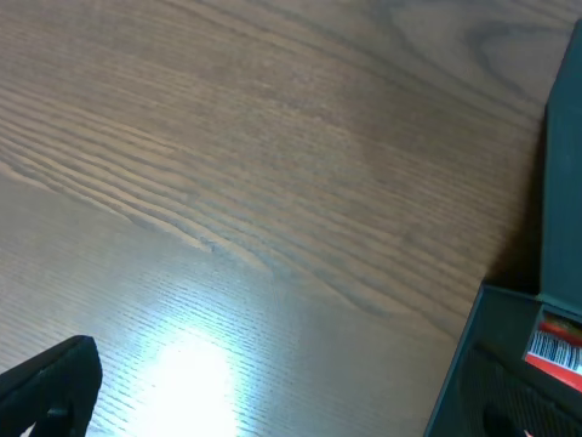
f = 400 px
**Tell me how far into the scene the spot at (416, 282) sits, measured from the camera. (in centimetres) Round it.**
34 cm

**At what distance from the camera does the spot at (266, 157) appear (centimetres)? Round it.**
35 cm

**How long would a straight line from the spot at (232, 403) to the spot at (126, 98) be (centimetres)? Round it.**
29 cm

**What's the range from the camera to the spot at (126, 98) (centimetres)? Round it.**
35 cm

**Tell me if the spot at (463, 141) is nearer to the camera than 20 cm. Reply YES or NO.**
NO

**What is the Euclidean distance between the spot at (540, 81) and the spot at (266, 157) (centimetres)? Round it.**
24 cm

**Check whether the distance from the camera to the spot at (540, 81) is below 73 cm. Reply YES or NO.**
YES

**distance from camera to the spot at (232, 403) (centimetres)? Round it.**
34 cm

